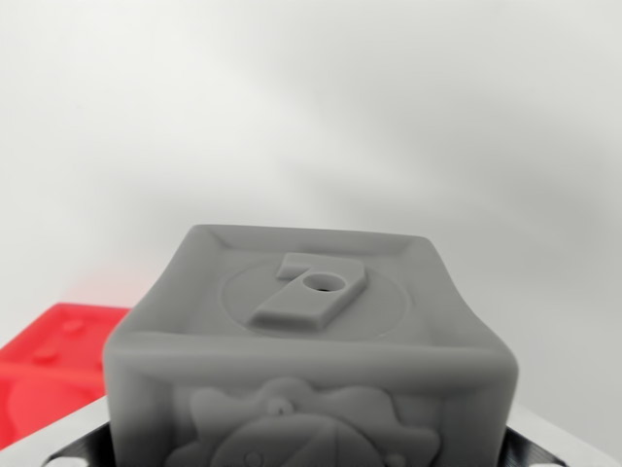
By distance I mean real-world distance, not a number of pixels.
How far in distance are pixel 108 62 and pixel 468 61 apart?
0.14 metres

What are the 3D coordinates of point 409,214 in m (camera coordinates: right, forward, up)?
(0.038, 0.209, 0.009)

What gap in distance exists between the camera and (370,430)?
73mm

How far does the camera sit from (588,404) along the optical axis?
23.3cm

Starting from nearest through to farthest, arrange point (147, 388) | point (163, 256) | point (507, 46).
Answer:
point (147, 388) → point (507, 46) → point (163, 256)

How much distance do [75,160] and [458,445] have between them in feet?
0.61

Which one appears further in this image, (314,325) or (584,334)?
(584,334)

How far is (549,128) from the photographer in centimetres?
19.9

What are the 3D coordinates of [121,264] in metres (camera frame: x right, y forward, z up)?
(-0.086, 0.215, -0.013)

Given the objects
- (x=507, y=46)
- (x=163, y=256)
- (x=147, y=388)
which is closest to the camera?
(x=147, y=388)

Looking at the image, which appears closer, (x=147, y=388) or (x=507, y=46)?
(x=147, y=388)

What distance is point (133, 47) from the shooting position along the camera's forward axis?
0.19 meters

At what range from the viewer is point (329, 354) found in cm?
6.9

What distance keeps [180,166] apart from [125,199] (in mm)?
28

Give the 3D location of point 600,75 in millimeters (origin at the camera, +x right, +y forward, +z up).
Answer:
(110, 194, 62)

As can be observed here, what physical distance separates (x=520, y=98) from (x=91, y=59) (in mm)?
169

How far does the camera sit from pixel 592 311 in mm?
221

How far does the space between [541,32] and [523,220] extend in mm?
74

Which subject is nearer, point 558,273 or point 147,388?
point 147,388

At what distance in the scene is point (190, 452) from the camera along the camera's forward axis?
7.5 centimetres

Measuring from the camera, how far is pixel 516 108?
19.7 cm

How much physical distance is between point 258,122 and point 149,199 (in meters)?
0.06

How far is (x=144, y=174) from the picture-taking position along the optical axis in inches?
8.06
